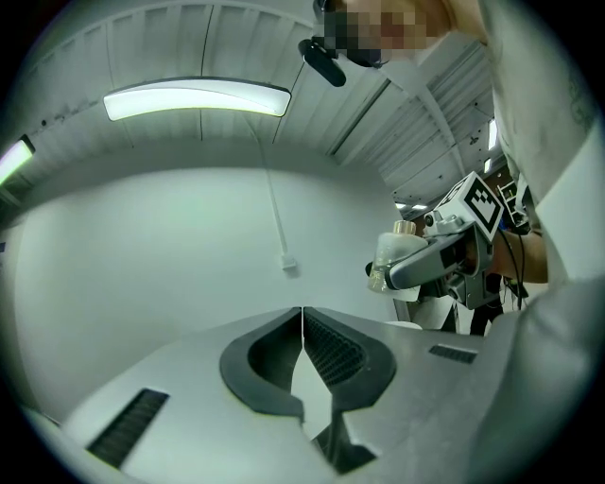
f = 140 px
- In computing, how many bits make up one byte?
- Eight bits
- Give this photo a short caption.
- Gripper view in a white-walled workspace
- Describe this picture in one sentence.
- A fisheye view past a dark gripper's fingers shows a white wall, a ceiling with bright lights, and a person at the right beside a second gripper holding a translucent container.
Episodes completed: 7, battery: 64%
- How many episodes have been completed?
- 7 episodes
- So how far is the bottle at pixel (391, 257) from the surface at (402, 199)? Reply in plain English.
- The vector from the bottle at pixel (391, 257) to the surface at (402, 199) has a length of 5.028 meters.
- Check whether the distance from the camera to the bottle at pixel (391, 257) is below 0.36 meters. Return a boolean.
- true
